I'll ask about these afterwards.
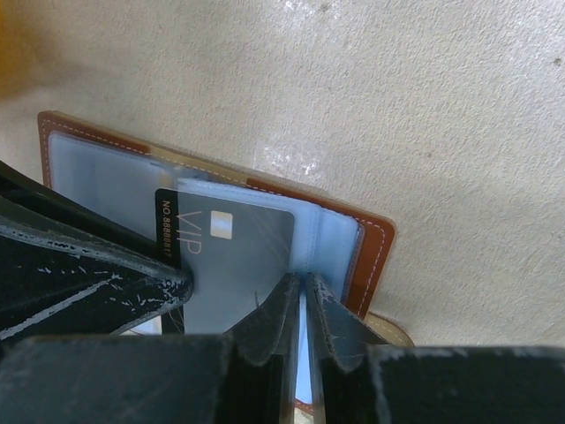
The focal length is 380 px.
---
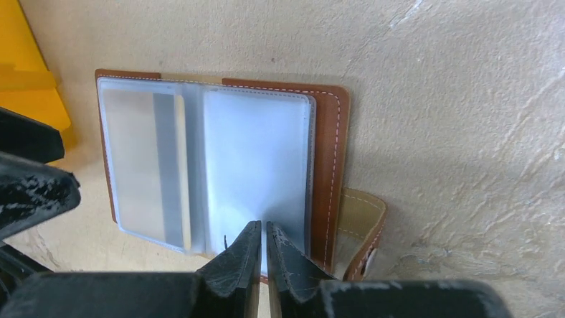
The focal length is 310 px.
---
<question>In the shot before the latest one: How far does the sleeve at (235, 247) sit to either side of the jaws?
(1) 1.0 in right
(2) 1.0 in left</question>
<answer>(2)</answer>
